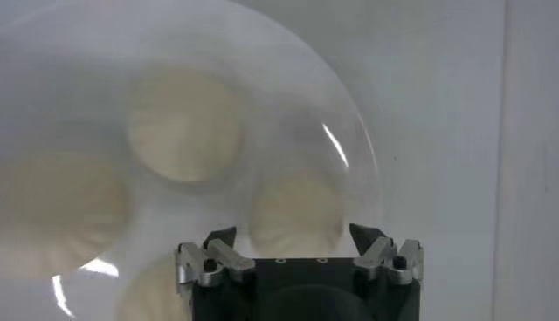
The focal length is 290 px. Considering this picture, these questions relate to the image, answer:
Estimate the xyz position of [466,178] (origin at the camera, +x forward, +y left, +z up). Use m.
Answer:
(0.314, -0.204, -0.014)

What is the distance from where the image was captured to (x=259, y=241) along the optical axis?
23.3cm

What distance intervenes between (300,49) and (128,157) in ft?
0.491

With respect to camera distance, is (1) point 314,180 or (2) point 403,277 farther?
(1) point 314,180

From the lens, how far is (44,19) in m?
0.169

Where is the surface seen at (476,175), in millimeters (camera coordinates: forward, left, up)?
(319, -218, -11)

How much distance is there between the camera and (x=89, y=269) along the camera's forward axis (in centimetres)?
19.6

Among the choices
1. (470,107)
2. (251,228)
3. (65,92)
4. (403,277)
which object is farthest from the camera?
(470,107)

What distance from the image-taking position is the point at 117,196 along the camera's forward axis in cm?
20.0

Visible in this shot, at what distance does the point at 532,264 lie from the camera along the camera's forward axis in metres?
0.316

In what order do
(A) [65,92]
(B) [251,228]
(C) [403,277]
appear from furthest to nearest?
(B) [251,228], (A) [65,92], (C) [403,277]

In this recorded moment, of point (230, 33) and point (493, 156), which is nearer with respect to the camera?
point (230, 33)

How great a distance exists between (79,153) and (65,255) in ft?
0.224

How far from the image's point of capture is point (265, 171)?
0.235 metres

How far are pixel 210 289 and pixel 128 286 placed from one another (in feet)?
0.330

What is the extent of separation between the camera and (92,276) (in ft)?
0.644

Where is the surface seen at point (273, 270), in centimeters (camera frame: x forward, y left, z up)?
(15.4, 0.4, -5.6)

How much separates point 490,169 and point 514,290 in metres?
0.136

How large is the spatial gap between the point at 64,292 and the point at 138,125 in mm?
123

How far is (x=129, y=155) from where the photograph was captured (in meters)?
0.202

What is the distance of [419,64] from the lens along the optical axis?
11.51 inches

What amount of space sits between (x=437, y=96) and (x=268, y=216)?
217 millimetres

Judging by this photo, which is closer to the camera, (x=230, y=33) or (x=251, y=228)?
(x=230, y=33)
